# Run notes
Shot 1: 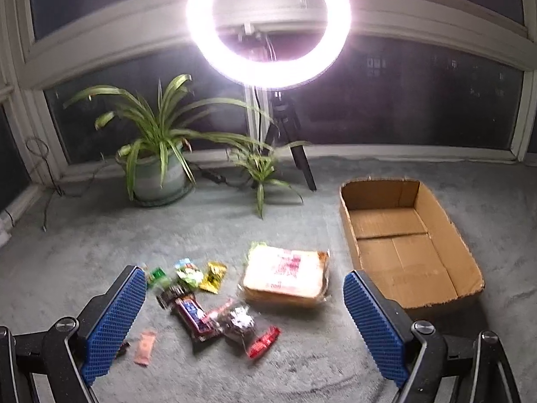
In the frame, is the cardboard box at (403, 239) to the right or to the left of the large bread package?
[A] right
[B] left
[A] right

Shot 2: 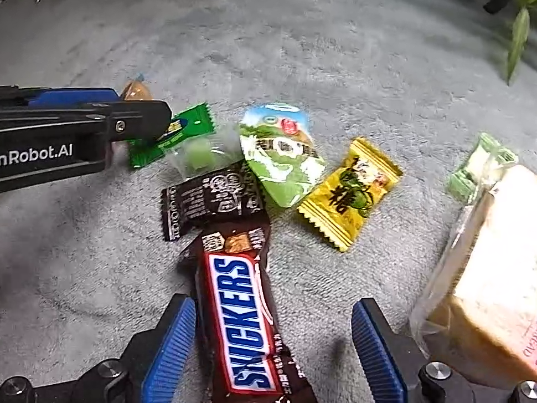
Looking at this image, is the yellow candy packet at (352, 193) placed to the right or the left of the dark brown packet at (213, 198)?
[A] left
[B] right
[B] right

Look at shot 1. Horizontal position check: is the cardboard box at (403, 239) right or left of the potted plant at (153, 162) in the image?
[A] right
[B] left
[A] right

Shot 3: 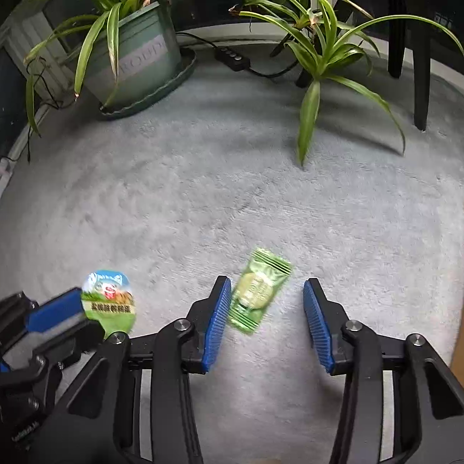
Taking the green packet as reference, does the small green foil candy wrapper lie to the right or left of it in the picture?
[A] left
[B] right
[A] left

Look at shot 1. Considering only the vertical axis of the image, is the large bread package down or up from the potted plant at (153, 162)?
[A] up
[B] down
[B] down

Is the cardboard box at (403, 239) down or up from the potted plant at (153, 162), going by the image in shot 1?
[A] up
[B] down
[B] down

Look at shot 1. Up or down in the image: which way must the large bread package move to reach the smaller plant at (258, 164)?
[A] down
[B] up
[B] up

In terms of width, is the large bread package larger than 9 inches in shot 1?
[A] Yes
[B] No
[B] No

